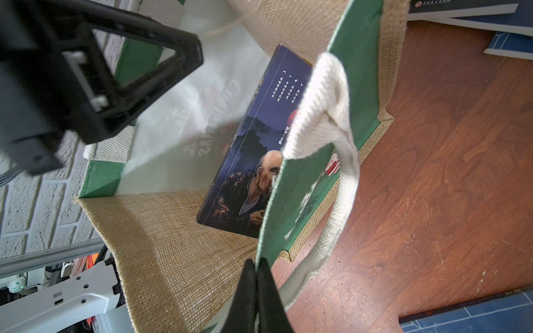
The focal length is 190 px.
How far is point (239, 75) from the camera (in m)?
0.252
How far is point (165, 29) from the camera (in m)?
0.119
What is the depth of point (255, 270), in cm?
8.4
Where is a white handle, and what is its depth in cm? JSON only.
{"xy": [328, 87], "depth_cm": 6.5}
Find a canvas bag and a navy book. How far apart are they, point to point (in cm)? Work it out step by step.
Canvas bag: at (180, 260), depth ≈ 18.4 cm
Navy book: at (236, 201), depth ≈ 22.9 cm
Gap across the image ≈ 6.7 cm
Depth gap = 22.9 − 18.4 = 4.5 cm
Total distance = √(gap across the image² + depth gap²) = √(6.7² + 4.5²) = 8.1 cm
